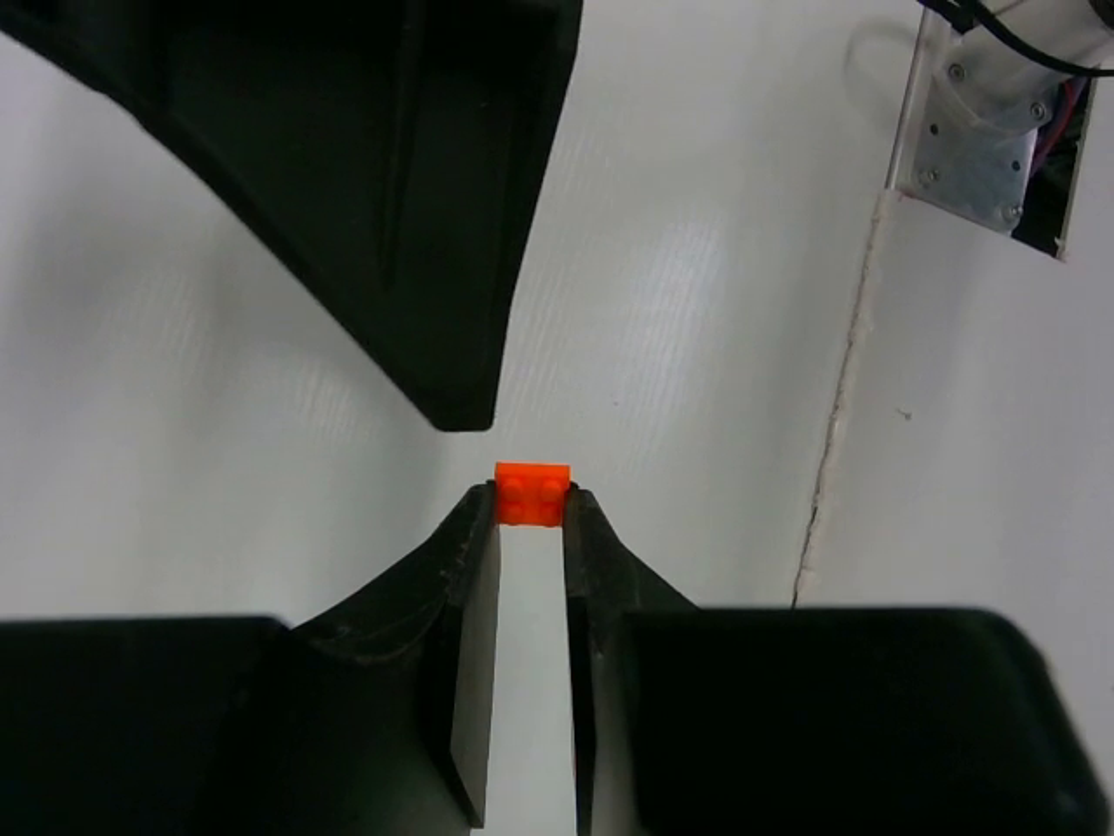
Q: For my lab report, what is the width of the orange lego? Give it in meters. Just the number.
A: 0.014
Q: From the camera, how far is the orange lego? Give it in meters. Just the number.
A: 0.143
